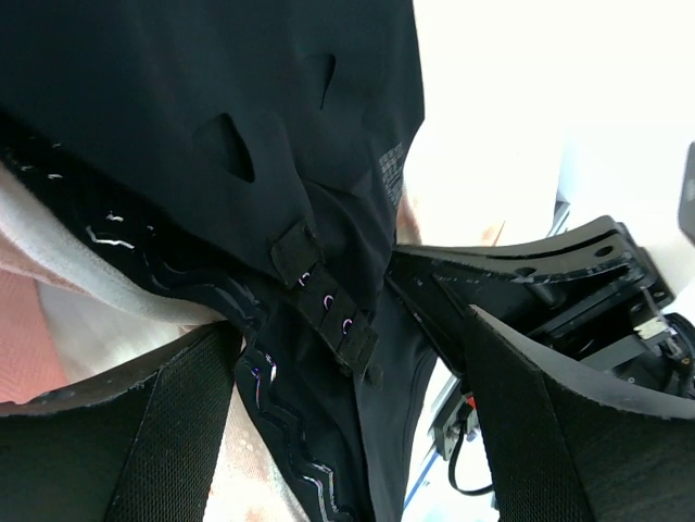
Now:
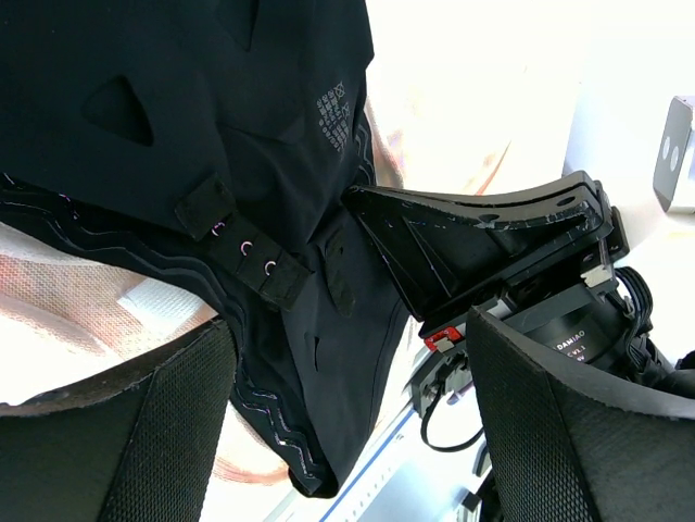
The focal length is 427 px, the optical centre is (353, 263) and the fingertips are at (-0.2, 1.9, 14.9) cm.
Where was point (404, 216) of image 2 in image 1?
[434, 274]
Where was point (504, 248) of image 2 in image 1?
[543, 300]
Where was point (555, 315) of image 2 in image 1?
[607, 367]
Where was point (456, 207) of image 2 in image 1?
[488, 261]
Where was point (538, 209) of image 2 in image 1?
[575, 260]
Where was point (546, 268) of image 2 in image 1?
[591, 318]
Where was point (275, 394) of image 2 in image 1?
[330, 467]
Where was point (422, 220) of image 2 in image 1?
[454, 276]
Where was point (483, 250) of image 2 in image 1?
[519, 303]
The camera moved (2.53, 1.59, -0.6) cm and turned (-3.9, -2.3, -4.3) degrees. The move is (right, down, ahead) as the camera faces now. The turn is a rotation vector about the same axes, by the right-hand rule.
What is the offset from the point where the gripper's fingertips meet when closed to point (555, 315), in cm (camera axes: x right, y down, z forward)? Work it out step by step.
In image 1: (607, 367)
Lens distortion: small
Without the rotation = (607, 367) rotated by (3.9, 2.3, 4.3) degrees = (619, 358)
Shift in x = 619 - 555 = 64 px
Pixels from centre = 619 - 353 = 266 px
Depth = (focal length * move right - pixels from centre * move ahead) / shift = (427 * 2.53 - 266 * (-0.6)) / 64 = (1080.31 - (-159.6)) / 64 = 1239.91 / 64 = 19.4 cm
Right of the camera = (x - centre x) * depth / focal length = (555 - 353) * 19.4 / 427 = 9.2 cm
Down from the camera = (y - centre y) * depth / focal length = (315 - 263) * 19.4 / 427 = 2.4 cm
Offset = (right, down, depth) - fingertips = (9.2, 2.4, 19.4) - (-0.2, 1.9, 14.9) = (9.4, 0.5, 4.5) cm
Between the fingers? no
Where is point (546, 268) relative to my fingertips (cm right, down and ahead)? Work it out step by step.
In image 1: (591, 318)
Lens distortion: small
Without the rotation = (591, 318) rotated by (3.9, 2.3, 4.3) degrees = (608, 308)
Shift in x = 608 - 546 = 62 px
Pixels from centre = 608 - 353 = 255 px
Depth = (focal length * move right - pixels from centre * move ahead) / shift = (427 * 2.53 - 255 * (-0.6)) / 62 = (1080.31 - (-153)) / 62 = 1233.31 / 62 = 19.9 cm
Right of the camera = (x - centre x) * depth / focal length = (546 - 353) * 19.9 / 427 = 9.0 cm
Down from the camera = (y - centre y) * depth / focal length = (268 - 263) * 19.9 / 427 = 0.2 cm
Offset = (right, down, depth) - fingertips = (9.0, 0.2, 19.9) - (-0.2, 1.9, 14.9) = (9.2, -1.7, 5.0) cm
Between the fingers? no
